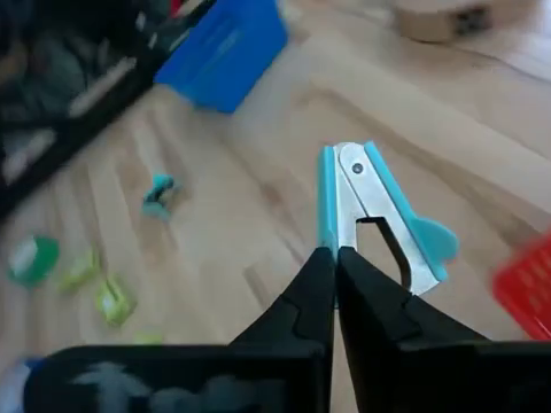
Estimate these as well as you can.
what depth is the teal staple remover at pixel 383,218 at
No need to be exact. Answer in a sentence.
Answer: The camera is 0.13 m from the teal staple remover at pixel 383,218.
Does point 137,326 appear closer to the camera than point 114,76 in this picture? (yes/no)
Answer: yes
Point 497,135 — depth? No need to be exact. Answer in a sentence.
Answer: It's 0.26 m away.
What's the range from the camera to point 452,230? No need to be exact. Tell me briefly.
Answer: 0.24 m, roughly.
